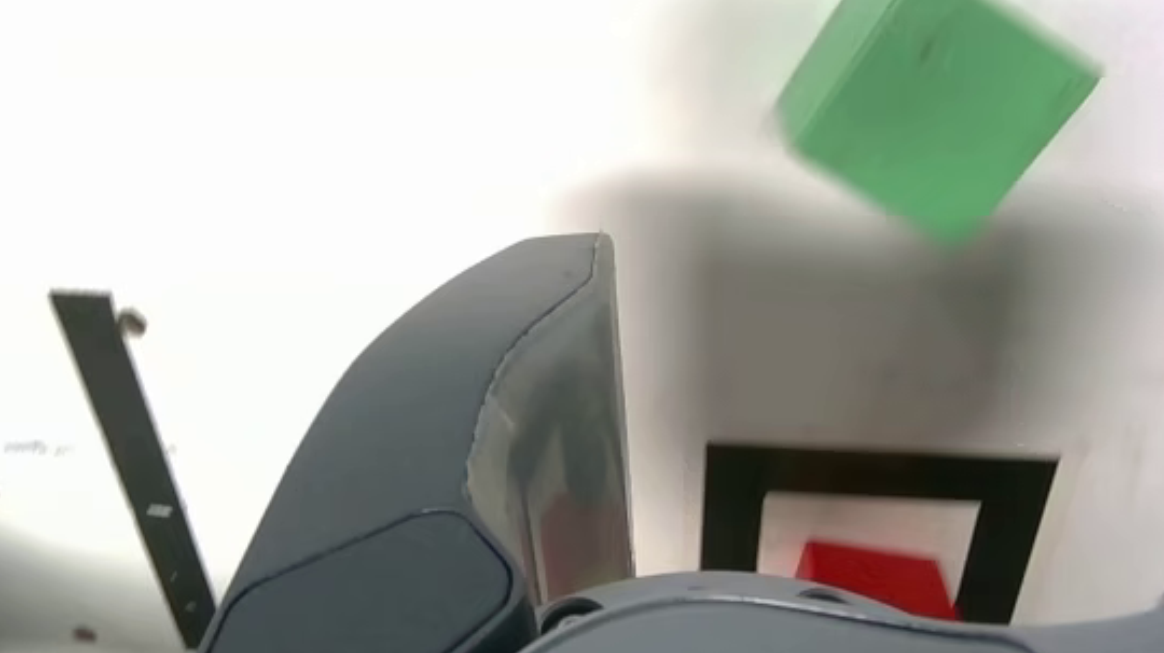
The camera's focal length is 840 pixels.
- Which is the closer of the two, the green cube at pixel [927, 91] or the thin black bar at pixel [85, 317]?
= green cube
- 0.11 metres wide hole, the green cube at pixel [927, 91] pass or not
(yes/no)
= yes
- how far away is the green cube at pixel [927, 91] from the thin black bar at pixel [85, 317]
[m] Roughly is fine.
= 0.23
